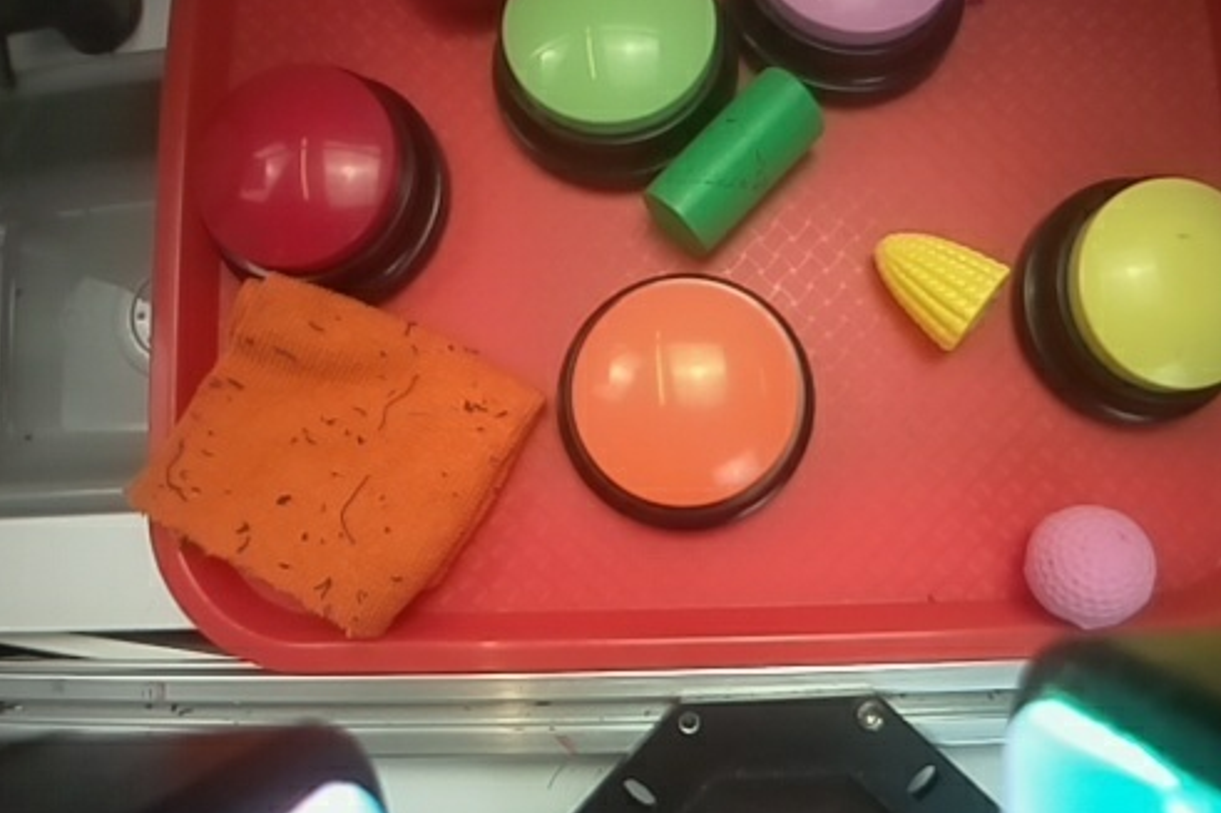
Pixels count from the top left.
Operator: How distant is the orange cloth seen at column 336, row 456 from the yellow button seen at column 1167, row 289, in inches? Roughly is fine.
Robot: 11
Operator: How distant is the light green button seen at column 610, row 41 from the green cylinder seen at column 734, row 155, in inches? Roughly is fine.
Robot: 2
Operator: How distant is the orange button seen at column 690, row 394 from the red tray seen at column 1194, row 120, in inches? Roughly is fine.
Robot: 9
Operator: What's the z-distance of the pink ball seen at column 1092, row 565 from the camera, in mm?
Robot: 265
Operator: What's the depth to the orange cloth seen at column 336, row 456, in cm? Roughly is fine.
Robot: 27
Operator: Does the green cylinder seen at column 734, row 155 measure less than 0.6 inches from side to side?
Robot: no
